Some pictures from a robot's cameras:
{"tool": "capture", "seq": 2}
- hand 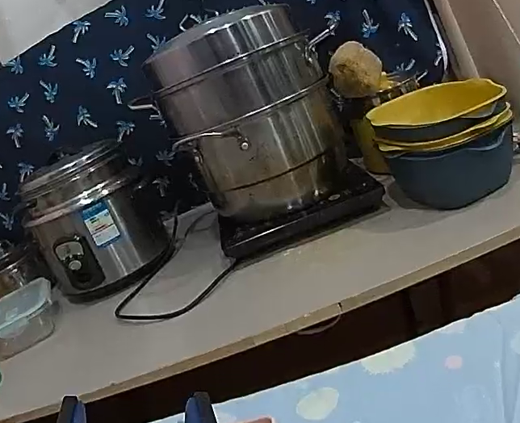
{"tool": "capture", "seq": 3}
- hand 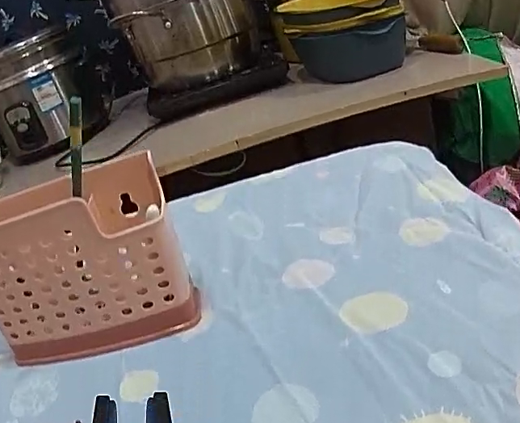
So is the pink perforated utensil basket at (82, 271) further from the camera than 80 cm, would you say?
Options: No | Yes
No
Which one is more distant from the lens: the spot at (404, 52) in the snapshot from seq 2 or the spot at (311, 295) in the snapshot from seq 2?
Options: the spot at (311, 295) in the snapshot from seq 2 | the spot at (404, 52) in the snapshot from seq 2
the spot at (404, 52) in the snapshot from seq 2
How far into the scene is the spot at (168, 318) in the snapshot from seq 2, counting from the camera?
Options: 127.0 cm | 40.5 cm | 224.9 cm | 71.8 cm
71.8 cm
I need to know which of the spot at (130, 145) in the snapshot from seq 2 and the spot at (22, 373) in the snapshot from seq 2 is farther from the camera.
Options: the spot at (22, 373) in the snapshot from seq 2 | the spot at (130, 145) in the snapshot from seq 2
the spot at (130, 145) in the snapshot from seq 2
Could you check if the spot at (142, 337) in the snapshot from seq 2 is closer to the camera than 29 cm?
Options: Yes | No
No
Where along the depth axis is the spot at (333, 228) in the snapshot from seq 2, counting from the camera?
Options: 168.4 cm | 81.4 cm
81.4 cm
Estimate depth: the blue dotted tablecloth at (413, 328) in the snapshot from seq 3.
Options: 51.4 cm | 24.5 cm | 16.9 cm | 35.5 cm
35.5 cm
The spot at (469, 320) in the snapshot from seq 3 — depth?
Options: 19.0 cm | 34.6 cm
34.6 cm
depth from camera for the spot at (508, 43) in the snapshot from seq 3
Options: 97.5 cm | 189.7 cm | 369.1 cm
97.5 cm
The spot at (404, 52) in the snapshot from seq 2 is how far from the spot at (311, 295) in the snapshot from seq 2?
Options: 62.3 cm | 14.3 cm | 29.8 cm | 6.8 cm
62.3 cm
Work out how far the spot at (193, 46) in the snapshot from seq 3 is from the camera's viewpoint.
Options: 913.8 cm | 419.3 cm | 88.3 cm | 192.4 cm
88.3 cm
